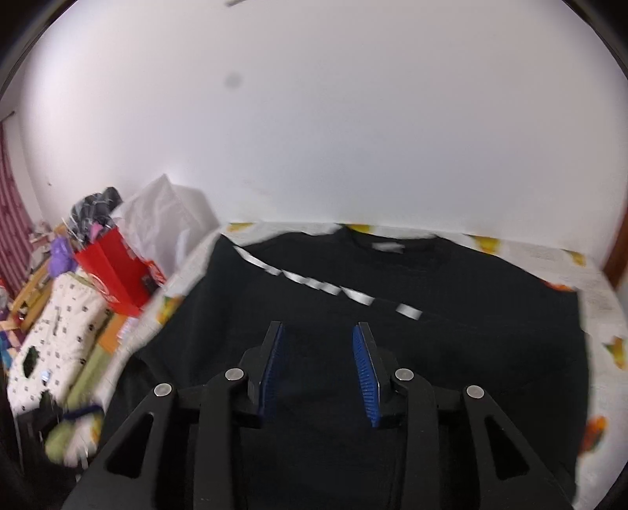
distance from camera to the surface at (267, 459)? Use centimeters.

16.6 centimeters

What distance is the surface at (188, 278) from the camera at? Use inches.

14.4 inches

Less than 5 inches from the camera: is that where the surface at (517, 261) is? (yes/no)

no

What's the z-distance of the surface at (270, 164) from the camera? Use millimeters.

420 millimeters

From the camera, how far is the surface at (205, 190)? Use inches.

19.6 inches

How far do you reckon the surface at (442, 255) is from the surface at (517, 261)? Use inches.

5.7 inches

